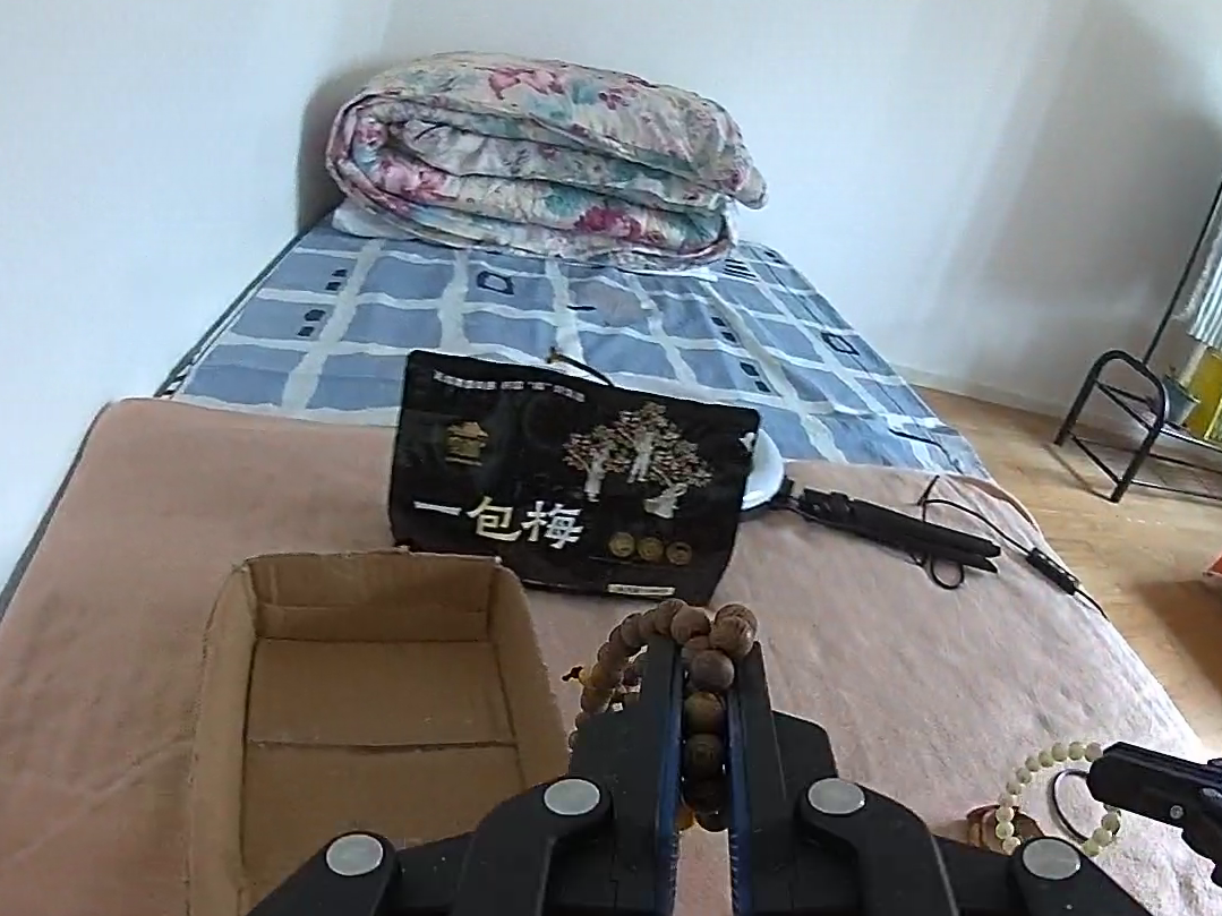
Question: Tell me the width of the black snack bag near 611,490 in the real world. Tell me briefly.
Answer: Probably around 14 cm.

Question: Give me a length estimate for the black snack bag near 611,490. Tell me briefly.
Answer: It's 23 cm long.

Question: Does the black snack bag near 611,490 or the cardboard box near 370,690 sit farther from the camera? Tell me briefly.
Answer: The black snack bag is further.

